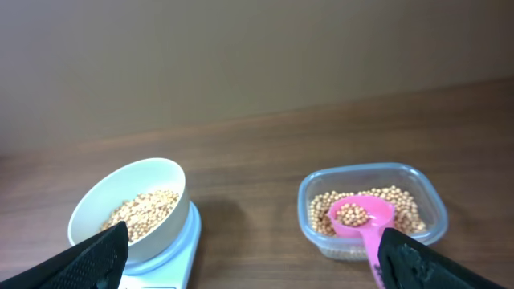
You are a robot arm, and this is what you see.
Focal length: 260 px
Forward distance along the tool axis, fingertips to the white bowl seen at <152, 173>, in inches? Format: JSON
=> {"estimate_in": 12}
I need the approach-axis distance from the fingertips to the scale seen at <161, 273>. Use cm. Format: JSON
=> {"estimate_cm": 17}
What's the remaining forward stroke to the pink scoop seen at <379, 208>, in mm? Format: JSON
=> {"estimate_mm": 196}
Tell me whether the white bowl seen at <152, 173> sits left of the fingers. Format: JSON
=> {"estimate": true}
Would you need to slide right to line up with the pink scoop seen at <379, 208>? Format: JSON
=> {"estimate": true}
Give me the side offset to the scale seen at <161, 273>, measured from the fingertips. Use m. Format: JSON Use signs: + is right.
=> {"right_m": -0.13}
